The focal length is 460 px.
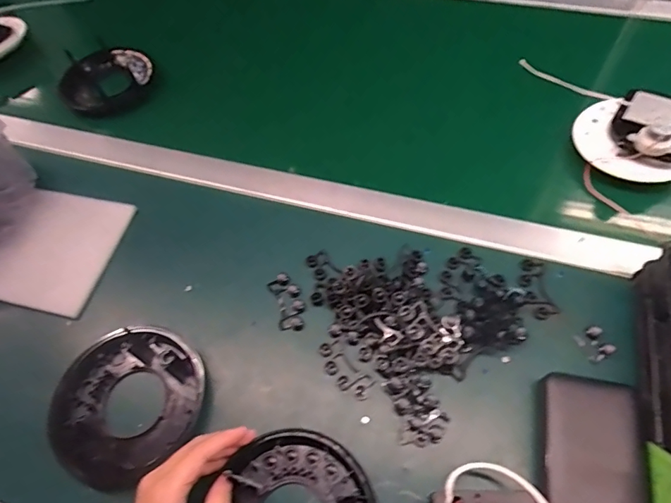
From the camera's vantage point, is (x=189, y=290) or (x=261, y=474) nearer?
(x=261, y=474)

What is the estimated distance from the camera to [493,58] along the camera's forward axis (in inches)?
32.99

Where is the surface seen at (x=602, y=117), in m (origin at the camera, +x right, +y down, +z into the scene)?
(0.305, -0.153, 0.520)

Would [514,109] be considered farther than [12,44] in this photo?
Yes

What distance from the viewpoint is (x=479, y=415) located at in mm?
385

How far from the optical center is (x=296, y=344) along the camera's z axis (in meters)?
0.427

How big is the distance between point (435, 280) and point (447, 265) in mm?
22

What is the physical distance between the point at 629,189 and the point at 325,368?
0.388 metres

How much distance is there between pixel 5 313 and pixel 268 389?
288mm

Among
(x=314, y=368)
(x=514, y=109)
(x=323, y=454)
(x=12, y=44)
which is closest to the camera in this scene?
(x=323, y=454)

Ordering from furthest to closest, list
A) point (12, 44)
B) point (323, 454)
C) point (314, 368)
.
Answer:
1. point (12, 44)
2. point (314, 368)
3. point (323, 454)

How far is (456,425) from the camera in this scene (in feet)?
1.249

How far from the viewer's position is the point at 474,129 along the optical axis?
930mm

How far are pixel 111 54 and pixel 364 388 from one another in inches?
21.80

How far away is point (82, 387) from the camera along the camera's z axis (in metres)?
0.406

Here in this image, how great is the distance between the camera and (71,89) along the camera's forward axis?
0.588 metres

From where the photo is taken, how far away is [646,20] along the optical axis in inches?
28.02

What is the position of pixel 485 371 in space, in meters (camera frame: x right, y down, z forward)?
(0.133, 0.106, 0.403)

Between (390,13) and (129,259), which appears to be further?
(390,13)

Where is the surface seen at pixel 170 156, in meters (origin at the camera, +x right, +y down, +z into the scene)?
(-0.203, -0.117, 0.558)

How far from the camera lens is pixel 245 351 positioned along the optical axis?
1.413 ft

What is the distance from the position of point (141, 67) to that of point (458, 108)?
582mm

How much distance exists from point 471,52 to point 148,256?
676 mm
